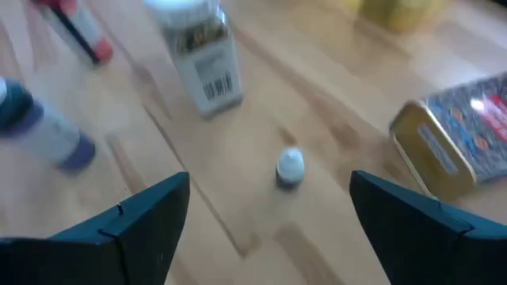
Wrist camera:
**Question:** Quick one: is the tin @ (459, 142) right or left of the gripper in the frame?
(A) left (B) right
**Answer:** (B) right

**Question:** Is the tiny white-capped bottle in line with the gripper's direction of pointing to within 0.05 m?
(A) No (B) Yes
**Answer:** (B) Yes

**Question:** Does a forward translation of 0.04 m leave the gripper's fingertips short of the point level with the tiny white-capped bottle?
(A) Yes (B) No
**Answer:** (A) Yes

